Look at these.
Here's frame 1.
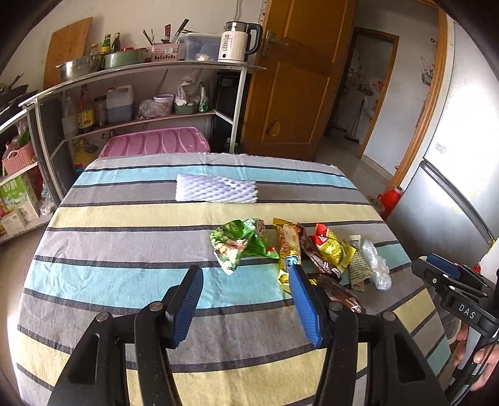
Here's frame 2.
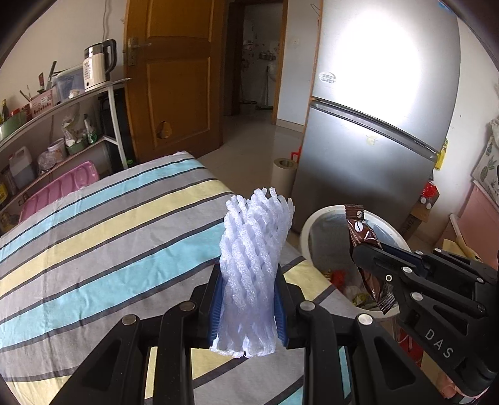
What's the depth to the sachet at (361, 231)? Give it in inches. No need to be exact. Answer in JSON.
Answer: {"answer_in": 5}
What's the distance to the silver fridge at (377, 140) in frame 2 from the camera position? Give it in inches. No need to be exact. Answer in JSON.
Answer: {"answer_in": 20}
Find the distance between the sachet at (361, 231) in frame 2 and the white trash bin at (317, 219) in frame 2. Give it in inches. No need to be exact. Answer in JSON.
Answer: {"answer_in": 8}
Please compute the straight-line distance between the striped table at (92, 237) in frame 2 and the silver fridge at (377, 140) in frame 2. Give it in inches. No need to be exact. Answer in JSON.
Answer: {"answer_in": 29}
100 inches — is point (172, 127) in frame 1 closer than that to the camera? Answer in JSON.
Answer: {"answer": true}
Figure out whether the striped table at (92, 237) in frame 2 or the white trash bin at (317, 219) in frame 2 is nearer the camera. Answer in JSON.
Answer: {"answer": "striped table"}
